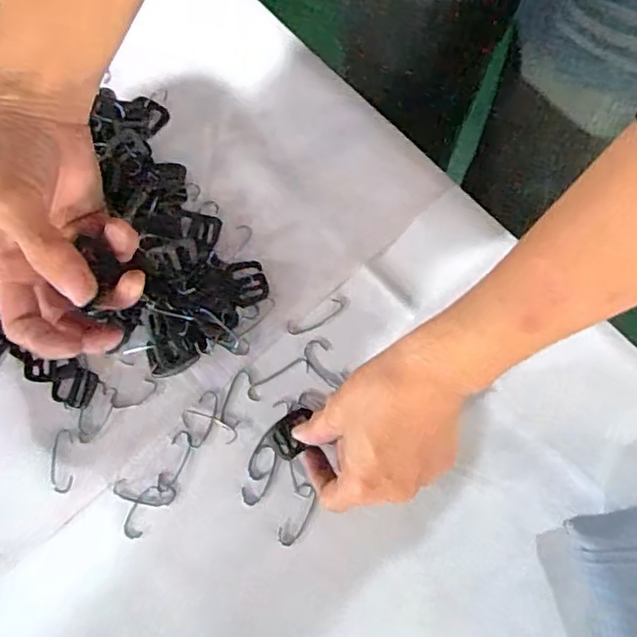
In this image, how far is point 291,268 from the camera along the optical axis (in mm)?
427

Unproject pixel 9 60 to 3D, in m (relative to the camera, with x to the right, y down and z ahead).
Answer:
(-0.145, -0.121, 0.286)

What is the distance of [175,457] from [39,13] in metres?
0.258

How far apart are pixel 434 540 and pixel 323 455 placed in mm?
84

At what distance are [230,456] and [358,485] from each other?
0.104 m

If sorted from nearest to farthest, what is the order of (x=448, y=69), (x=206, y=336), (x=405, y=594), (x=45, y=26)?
(x=45, y=26)
(x=405, y=594)
(x=206, y=336)
(x=448, y=69)

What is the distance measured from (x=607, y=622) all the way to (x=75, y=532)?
320mm

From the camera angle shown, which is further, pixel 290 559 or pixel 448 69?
pixel 448 69

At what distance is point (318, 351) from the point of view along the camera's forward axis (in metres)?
0.408

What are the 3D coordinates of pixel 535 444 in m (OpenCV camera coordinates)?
(0.136, 0.079, 0.382)

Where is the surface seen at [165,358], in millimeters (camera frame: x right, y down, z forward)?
(-102, 27, 406)

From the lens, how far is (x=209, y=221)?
1.424ft

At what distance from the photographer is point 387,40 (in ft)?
2.147

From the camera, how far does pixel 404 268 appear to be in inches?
16.56

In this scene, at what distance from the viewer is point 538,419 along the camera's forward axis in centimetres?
38.4

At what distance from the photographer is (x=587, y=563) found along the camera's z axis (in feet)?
1.180

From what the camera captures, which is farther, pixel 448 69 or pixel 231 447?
pixel 448 69

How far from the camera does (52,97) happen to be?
29.8 centimetres

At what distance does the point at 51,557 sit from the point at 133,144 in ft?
0.932

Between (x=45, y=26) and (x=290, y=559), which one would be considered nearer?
(x=45, y=26)

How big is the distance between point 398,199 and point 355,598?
0.870 ft

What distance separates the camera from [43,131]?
0.297m

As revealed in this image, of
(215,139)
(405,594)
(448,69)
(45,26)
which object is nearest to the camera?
(45,26)
